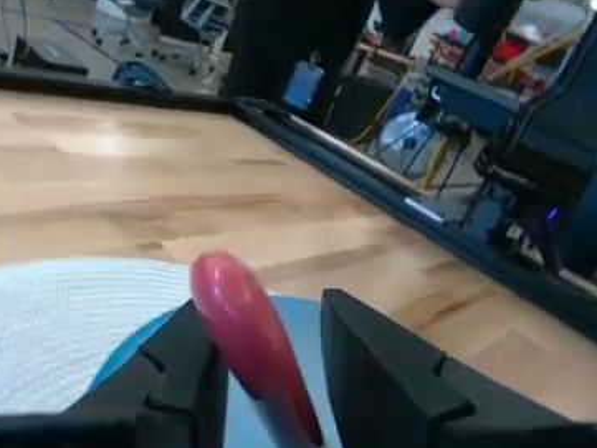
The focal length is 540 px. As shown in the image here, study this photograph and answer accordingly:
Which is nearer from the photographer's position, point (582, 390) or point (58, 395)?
point (58, 395)

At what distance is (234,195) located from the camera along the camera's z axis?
480 millimetres

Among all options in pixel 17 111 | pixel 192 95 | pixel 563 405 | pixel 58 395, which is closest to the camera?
pixel 58 395

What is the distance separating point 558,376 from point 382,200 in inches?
10.29

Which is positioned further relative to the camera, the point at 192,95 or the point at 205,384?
the point at 192,95

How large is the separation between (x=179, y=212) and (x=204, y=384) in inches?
13.69

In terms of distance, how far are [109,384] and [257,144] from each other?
60.7 centimetres

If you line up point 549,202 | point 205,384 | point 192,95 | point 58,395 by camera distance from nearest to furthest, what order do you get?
point 205,384, point 58,395, point 549,202, point 192,95

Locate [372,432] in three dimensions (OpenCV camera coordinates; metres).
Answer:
(0.010, 0.030, 0.080)

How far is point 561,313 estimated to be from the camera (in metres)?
0.517

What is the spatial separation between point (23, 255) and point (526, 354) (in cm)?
36.4

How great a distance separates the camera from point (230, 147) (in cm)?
60.3

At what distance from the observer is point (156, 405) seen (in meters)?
0.060

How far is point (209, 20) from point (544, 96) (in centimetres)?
513.3

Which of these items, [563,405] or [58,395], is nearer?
[58,395]

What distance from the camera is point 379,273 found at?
0.456 metres

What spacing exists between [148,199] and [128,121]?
184mm

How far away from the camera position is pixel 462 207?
640mm

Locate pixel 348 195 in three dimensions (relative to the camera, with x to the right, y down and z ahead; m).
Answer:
(0.053, -0.032, 0.611)

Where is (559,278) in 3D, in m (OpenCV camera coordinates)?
(0.256, 0.054, 0.564)

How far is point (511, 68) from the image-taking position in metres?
1.124

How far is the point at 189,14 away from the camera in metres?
5.147

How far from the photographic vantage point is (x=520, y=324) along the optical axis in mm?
476
